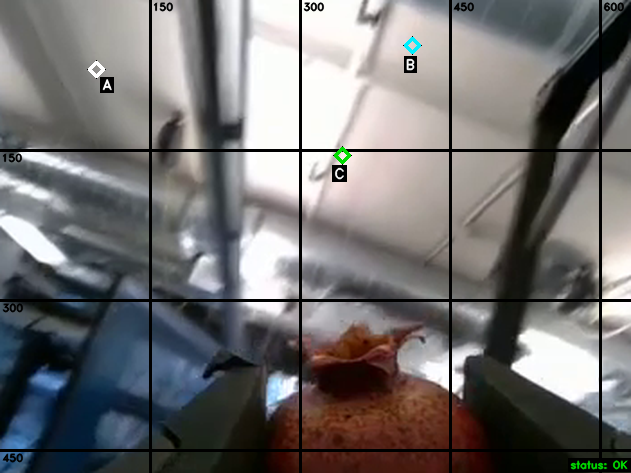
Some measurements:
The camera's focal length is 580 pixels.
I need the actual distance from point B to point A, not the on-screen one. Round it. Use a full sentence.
The 3D distance between point B and point A comes to 188 centimetres.

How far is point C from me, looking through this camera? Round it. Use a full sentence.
From the lens, point C is about 336 centimetres away.

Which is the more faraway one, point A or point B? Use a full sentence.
Between point A and point B, the one lying at greater depth is point A.

